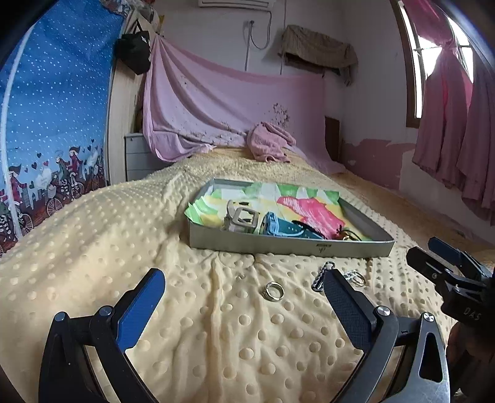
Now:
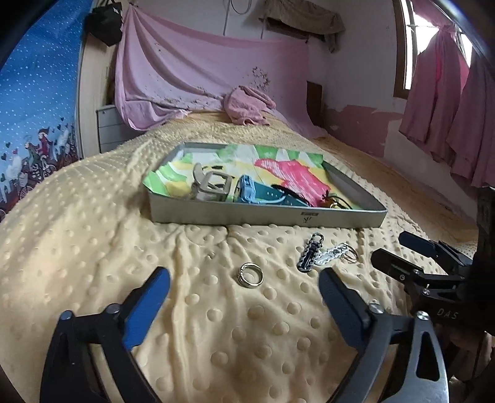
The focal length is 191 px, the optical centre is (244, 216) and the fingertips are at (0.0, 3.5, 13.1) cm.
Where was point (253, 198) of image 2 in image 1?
[277, 231]
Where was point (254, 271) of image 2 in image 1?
[277, 289]
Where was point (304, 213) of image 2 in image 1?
[319, 244]
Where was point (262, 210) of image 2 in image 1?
[284, 242]
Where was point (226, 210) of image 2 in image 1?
[253, 240]
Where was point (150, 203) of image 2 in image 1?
[190, 231]
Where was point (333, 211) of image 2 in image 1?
[344, 243]
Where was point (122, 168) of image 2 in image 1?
[159, 197]
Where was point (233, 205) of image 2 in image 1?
[260, 237]
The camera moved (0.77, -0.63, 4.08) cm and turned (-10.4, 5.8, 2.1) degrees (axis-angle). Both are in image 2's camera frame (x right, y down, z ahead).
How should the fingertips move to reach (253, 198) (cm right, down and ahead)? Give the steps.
Match in image 1: (277, 231)
Lens distortion: small
Without the rotation = (277, 231) rotated by (10.4, -5.8, -2.1) degrees = (257, 195)
Shift in x = 257 - 253 = 4 px, too small to triangulate
Depth: about 20.4 cm
Right of the camera = (x - centre x) * depth / focal length = (253 - 244) * 20.4 / 191 = 1.0 cm
Down from the camera = (y - centre y) * depth / focal length = (198 - 216) * 20.4 / 191 = -1.9 cm
From the fingertips = (right, down, depth) - fingertips = (1.0, -1.9, 20.4) - (0.0, 3.5, 13.1) = (1.0, -5.4, 7.3) cm
Between the fingers? no
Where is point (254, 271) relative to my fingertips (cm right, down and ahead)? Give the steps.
Match in image 1: (277, 289)
Lens distortion: too large to triangulate
Depth: about 14.9 cm
Right of the camera = (x - centre x) * depth / focal length = (254 - 244) * 14.9 / 191 = 0.8 cm
Down from the camera = (y - centre y) * depth / focal length = (271 - 216) * 14.9 / 191 = 4.3 cm
From the fingertips = (right, down, depth) - fingertips = (0.8, 4.3, 14.9) - (0.0, 3.5, 13.1) = (0.8, 0.8, 1.8) cm
Between the fingers? no
